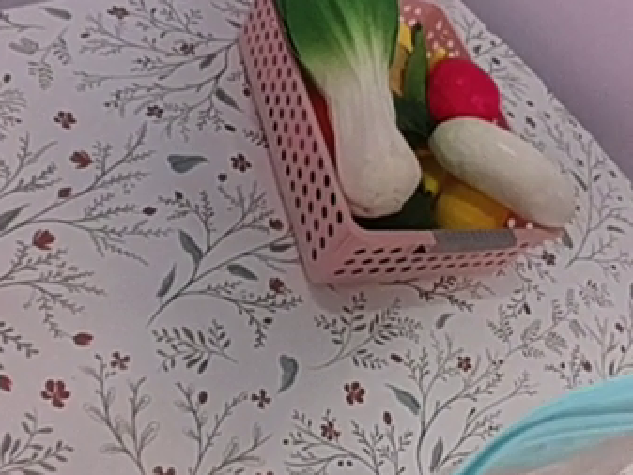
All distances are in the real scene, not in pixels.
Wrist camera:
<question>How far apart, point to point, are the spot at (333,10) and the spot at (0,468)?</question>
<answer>0.367 metres</answer>
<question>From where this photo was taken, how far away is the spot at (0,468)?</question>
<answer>0.309 metres</answer>
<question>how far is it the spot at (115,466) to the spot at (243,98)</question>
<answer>0.330 metres</answer>
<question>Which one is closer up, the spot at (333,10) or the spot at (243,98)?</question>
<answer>the spot at (333,10)</answer>
